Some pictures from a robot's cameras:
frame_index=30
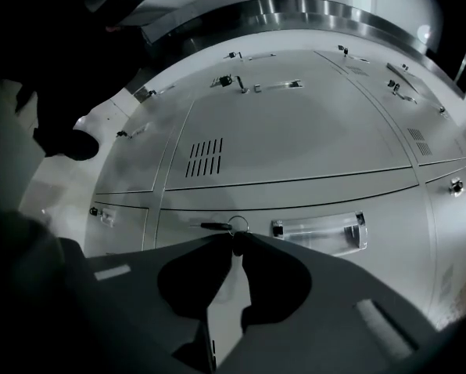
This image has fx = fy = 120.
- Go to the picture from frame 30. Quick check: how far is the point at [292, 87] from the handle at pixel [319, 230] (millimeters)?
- Roughly 283 millimetres.
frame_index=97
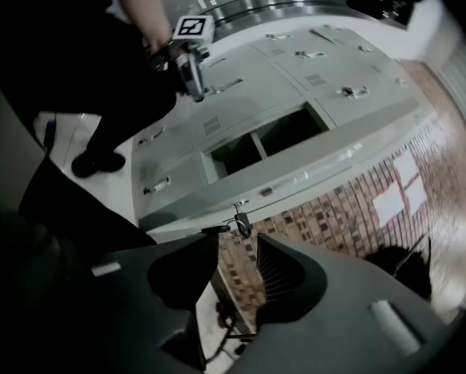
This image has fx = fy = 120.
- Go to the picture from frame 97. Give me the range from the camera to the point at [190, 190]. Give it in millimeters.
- Roughly 423 millimetres.
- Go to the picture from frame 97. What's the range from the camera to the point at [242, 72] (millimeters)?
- Roughly 402 millimetres.
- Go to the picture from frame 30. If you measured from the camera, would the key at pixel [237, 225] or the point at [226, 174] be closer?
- The key at pixel [237, 225].
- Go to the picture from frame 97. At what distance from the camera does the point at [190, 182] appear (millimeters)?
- Roughly 428 millimetres.
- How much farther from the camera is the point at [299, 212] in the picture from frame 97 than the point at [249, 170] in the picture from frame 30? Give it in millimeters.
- 891 millimetres.
